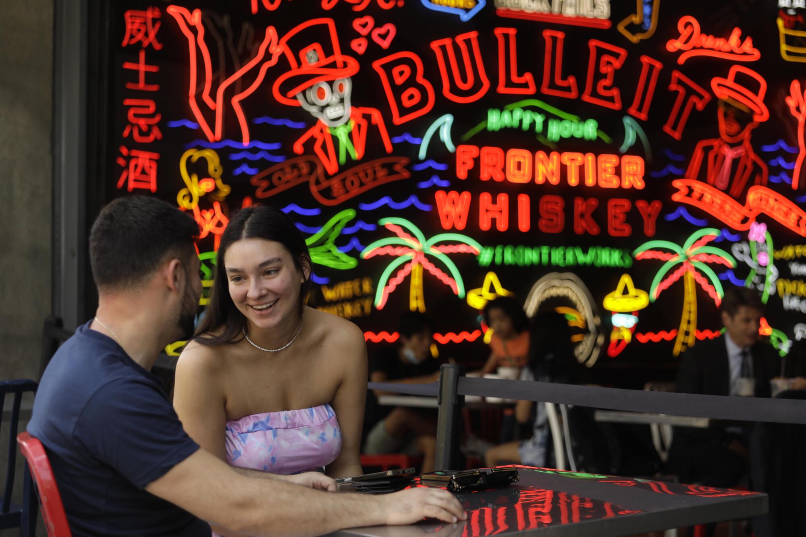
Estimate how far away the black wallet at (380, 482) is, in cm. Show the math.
Edge pixels: (338, 486), (416, 473)
True span ≈ 16.8 cm
Span in pixels = sqrt((416 - 338)^2 + (486 - 473)^2) = 79 px
Focal length ≈ 920 px
Depth = focal length * true span / span in pixels = 920 * 16.8 / 79 = 195.6 cm
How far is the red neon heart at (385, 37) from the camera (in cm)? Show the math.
Edge pixels: (392, 23), (379, 45)
True span ≈ 16.5 cm
Span in pixels = sqrt((392 - 379)^2 + (45 - 23)^2) = 26 px
Depth = focal length * true span / span in pixels = 920 * 16.5 / 26 = 583.8 cm
